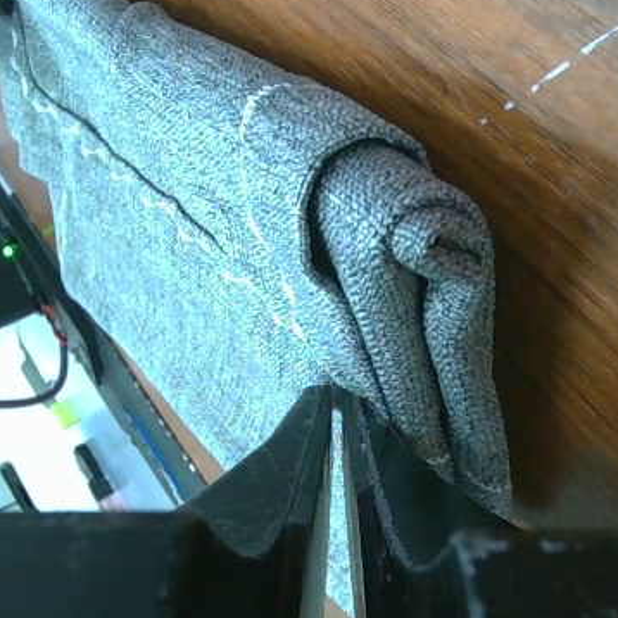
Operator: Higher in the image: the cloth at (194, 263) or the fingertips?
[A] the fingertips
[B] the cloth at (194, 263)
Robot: [B] the cloth at (194, 263)
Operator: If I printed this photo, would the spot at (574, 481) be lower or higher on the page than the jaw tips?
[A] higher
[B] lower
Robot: [B] lower
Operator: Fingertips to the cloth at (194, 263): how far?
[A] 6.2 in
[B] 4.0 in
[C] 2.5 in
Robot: [C] 2.5 in
